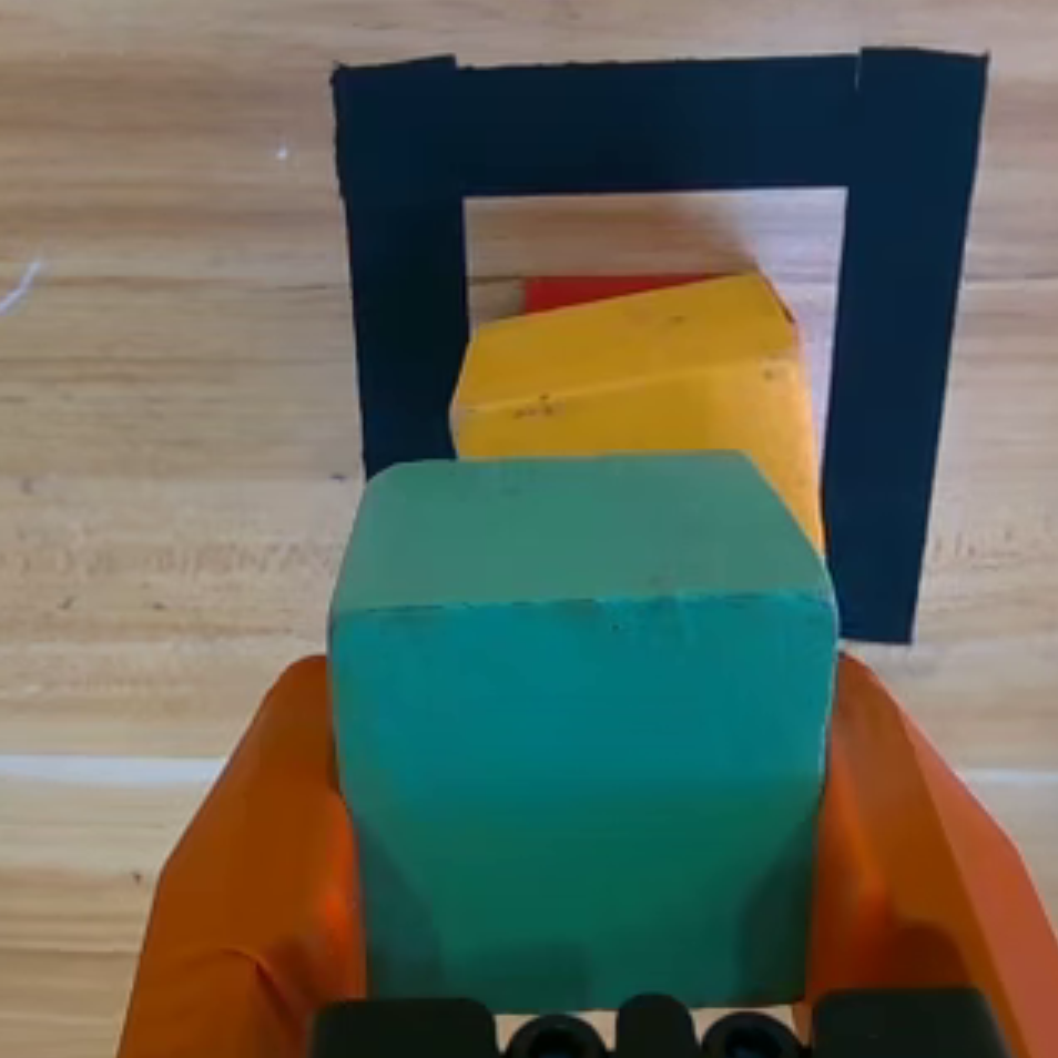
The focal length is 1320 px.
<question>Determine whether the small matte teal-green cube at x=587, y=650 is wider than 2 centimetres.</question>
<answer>Yes.</answer>
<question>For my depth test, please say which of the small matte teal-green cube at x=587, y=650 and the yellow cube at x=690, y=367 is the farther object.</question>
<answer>yellow cube</answer>
